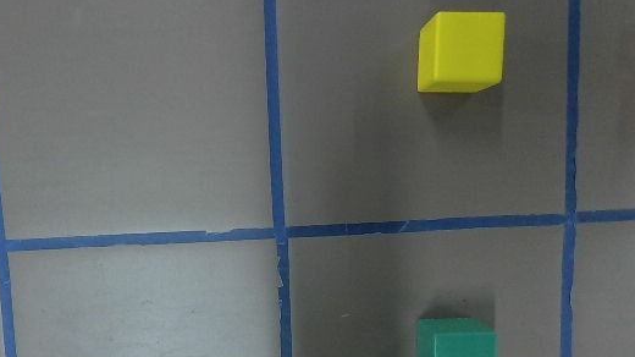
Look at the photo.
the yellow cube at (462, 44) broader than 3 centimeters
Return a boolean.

True

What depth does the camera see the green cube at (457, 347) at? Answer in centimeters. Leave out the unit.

44.2

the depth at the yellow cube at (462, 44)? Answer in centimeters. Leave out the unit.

41.3

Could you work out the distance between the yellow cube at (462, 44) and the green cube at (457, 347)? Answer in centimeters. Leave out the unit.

22.9

